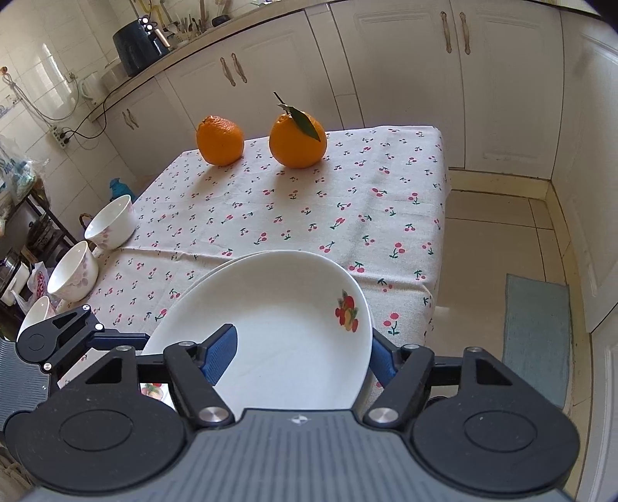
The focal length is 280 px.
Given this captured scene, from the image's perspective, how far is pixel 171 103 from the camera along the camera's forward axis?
118.0cm

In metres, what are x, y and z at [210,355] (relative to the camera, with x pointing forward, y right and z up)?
(0.102, -0.033, -0.034)

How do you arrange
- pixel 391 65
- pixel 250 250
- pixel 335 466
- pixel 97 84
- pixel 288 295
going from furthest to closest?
pixel 97 84 > pixel 391 65 > pixel 250 250 > pixel 288 295 > pixel 335 466

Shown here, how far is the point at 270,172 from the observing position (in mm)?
412

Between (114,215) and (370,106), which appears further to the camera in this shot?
(370,106)

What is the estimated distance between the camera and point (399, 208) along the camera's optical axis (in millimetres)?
287

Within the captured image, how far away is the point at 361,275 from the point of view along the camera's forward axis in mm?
245

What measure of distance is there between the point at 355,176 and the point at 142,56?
1.422 meters

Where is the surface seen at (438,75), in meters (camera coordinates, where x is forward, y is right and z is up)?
(0.699, 0.447, 0.607)

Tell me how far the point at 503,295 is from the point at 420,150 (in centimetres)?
62.1

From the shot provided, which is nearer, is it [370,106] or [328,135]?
[328,135]

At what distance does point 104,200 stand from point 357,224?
198.0cm

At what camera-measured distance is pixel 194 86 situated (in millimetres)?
1058

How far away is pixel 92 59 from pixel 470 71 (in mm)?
2241

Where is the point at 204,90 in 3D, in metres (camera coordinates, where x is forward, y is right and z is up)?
(1.067, -0.419, 0.778)

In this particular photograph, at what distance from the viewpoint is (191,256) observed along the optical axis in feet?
1.111

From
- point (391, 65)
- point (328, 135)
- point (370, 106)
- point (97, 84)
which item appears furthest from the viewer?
point (97, 84)

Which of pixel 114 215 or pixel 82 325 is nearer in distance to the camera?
pixel 82 325

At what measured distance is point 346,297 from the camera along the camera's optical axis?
5.82 inches

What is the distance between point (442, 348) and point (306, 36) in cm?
107.0

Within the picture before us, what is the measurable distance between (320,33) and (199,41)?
18.97 inches

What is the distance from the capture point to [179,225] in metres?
0.402

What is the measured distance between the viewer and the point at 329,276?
15.9 cm
